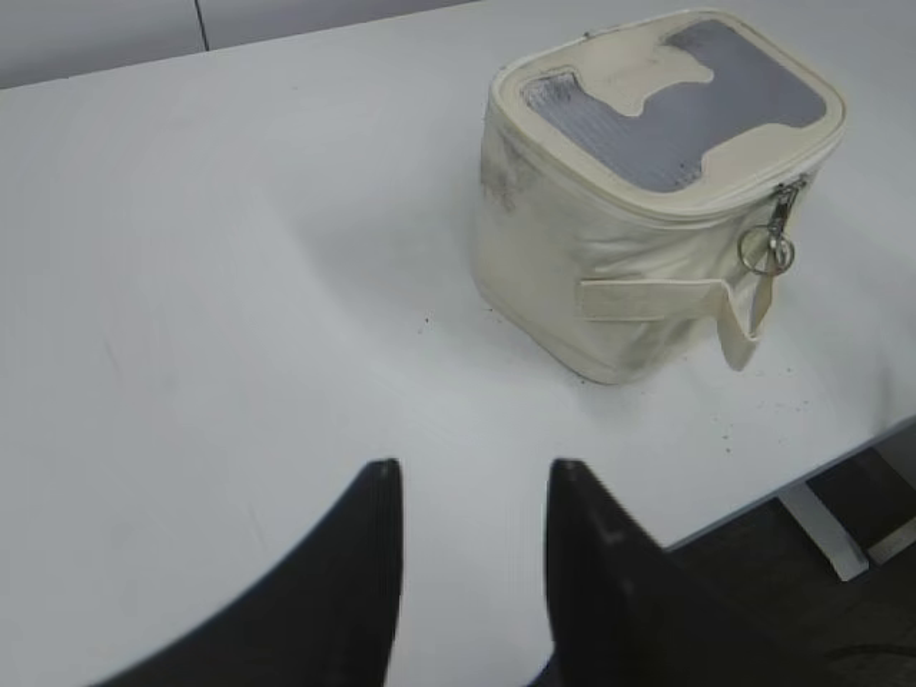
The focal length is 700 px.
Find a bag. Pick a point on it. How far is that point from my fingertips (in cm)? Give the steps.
Where the fingertips would meet: pixel (474, 527), depth: about 12.0 cm
Bag: pixel (653, 149), depth: about 35.1 cm
Forward = object depth - fingertip depth = 35.1 - 12.0 = 23.1 cm
Right of the fingertips: about 9.4 cm
Down from the fingertips: about -12.0 cm
Straight-line distance = sqrt(forward^2 + right^2 + down^2) = sqrt(23.1^2 + 9.4^2 + (-12.0)^2) = 27.7 cm
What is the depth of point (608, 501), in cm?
10.1
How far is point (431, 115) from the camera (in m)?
0.603
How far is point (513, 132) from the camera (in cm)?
36.1
